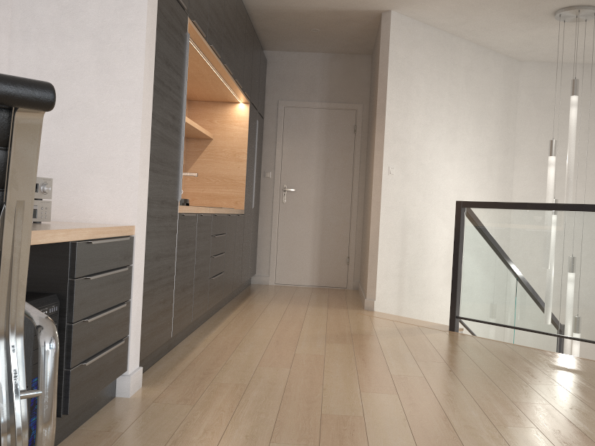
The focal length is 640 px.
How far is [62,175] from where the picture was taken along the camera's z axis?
2791 mm

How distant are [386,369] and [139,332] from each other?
1.39 m

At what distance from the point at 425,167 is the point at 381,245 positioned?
0.96m

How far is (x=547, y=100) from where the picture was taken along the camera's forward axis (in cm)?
715

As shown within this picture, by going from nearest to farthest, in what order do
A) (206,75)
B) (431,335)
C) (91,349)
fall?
(91,349)
(431,335)
(206,75)

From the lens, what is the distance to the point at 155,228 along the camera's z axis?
3.09 meters

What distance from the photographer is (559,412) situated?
9.41 ft

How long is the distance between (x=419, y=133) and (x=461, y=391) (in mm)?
3335

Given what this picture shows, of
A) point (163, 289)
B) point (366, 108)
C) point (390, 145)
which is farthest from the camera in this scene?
point (366, 108)

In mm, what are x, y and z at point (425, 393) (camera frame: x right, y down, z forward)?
(621, 827, 3079)

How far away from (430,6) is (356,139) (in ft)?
6.77

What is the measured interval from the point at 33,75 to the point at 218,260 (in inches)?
91.7

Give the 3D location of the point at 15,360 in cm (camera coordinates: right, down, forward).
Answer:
(-40, 20, 91)

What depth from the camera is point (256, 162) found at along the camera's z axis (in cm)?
673

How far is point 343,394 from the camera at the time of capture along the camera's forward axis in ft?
9.79

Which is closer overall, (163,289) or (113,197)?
(113,197)

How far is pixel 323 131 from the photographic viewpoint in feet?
23.9

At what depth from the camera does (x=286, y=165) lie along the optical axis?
24.0 ft

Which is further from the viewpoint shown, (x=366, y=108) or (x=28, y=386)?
(x=366, y=108)

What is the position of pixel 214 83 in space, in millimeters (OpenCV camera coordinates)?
(-681, -1151, 5238)

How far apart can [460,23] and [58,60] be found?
4210mm

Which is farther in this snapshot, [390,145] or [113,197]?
[390,145]

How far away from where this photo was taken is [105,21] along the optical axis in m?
2.77
